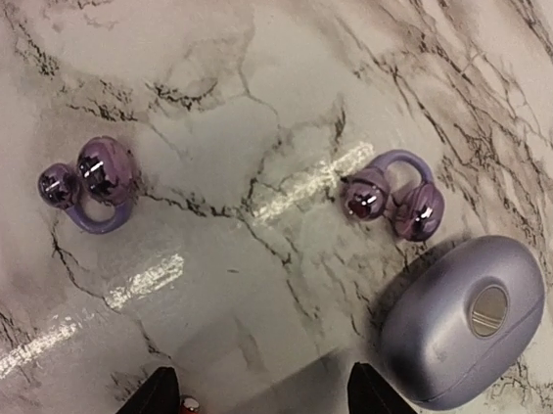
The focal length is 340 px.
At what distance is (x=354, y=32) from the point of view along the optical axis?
0.345 feet

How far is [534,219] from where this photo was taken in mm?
117

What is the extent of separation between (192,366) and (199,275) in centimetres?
3.0

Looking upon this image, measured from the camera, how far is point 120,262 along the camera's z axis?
92mm

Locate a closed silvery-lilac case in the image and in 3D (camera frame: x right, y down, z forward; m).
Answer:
(465,318), at (0.054, 0.031, 0.082)

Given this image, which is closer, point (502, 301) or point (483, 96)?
point (502, 301)

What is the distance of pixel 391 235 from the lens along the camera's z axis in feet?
0.345

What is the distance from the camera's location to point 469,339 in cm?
8.1

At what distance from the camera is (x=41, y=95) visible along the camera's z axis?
0.088 metres

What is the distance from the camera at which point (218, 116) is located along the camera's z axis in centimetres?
9.8

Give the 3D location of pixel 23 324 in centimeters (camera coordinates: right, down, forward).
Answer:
(-8.4, 3.9, 8.6)

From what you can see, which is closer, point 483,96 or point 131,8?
point 131,8

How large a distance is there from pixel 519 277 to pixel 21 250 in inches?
6.19

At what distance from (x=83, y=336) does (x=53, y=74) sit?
0.086 meters

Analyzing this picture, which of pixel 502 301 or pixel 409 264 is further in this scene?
pixel 409 264

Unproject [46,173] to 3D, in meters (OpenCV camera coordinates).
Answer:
(-0.064, -0.010, 0.079)

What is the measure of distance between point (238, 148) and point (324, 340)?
0.214 feet

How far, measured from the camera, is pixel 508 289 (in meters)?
0.083
